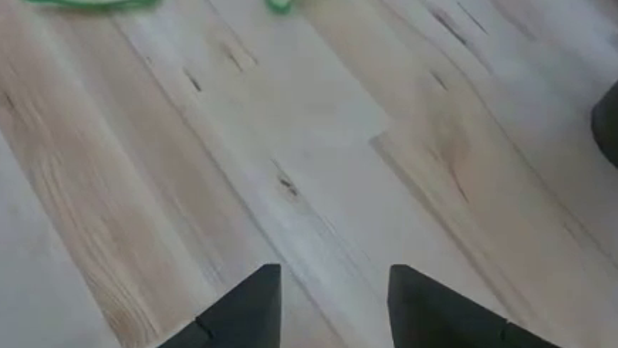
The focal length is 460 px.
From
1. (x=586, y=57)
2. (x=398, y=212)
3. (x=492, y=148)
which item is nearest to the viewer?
(x=398, y=212)

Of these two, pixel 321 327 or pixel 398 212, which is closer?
pixel 321 327

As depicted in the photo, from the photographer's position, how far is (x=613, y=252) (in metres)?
0.252

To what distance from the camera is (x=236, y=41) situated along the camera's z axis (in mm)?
266

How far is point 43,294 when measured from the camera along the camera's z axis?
187 mm

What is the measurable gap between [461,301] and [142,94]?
0.203m

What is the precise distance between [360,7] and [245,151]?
0.418 feet

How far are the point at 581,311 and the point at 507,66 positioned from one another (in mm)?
153

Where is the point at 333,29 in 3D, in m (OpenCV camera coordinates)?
(0.014, -0.087, 0.283)

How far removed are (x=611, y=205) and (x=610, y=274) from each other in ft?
0.141

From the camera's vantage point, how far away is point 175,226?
211 millimetres

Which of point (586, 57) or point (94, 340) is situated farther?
point (586, 57)

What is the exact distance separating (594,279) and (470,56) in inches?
5.80

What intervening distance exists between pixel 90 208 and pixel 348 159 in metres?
0.129

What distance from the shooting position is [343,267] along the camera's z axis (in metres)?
0.218

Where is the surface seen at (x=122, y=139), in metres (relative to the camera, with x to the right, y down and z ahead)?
(-0.092, -0.017, 0.225)

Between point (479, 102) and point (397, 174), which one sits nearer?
point (397, 174)

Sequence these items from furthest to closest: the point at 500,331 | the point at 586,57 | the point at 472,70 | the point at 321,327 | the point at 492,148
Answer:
the point at 586,57
the point at 472,70
the point at 492,148
the point at 321,327
the point at 500,331

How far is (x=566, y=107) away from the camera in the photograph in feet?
0.958

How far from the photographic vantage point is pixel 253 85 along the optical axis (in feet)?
0.835

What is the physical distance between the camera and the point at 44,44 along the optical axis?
0.789 ft

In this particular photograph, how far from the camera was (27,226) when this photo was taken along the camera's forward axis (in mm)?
198

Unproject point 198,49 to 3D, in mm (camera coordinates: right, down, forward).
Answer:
(-62, -69, 258)
